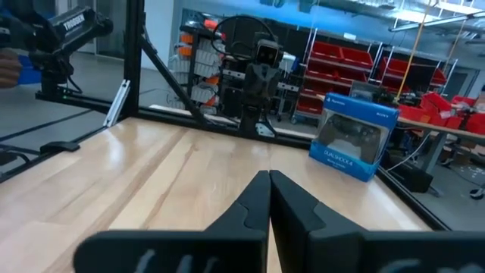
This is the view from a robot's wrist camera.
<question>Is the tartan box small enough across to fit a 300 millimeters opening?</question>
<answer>I'd need a view that shows the tartan box, and this one doesn't.</answer>
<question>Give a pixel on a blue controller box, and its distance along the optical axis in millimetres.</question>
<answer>column 356, row 145, 616 millimeters</answer>
